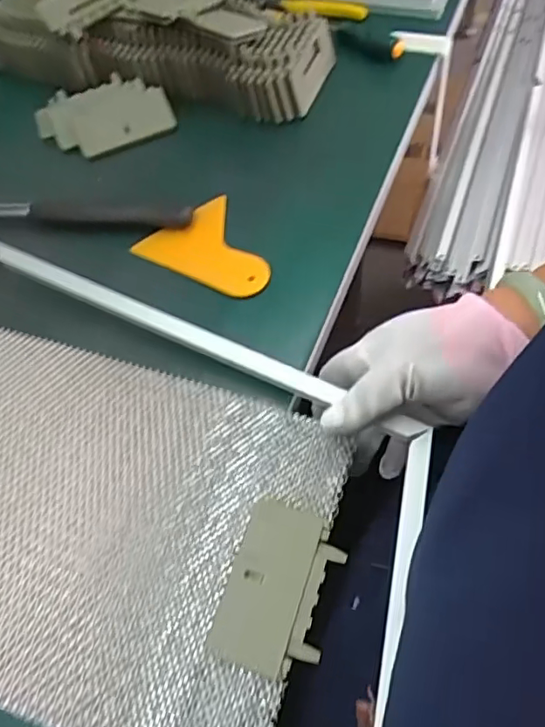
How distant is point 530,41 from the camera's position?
0.758m

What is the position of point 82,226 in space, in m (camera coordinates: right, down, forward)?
(-0.152, -0.109, 0.459)

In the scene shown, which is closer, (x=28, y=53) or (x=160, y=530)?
(x=160, y=530)

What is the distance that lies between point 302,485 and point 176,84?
15.08 inches

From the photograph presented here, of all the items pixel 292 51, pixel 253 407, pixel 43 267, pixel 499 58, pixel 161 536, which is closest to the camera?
pixel 161 536

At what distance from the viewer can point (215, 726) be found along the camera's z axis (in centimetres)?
28.5

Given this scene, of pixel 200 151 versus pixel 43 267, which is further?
pixel 200 151

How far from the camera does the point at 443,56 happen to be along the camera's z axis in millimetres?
535

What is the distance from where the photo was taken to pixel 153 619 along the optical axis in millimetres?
313

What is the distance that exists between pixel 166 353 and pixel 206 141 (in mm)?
210

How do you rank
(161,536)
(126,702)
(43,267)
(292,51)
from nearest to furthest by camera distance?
(126,702) < (161,536) < (43,267) < (292,51)

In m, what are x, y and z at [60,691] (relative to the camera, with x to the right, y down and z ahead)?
(-0.108, 0.167, 0.292)

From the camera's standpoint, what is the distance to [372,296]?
1286 mm

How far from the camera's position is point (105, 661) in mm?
301

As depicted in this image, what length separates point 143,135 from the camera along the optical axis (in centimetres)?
50.6

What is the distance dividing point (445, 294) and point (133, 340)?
13.87 inches

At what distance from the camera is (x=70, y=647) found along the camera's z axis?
0.304 metres

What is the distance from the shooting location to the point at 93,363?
1.274 ft

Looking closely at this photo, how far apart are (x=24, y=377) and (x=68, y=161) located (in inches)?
8.79

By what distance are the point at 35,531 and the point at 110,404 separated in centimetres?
8.7

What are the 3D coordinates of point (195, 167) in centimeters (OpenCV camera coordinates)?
(-6.7, -16.9, 49.4)

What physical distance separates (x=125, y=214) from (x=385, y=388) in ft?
0.832

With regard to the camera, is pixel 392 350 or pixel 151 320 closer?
pixel 392 350
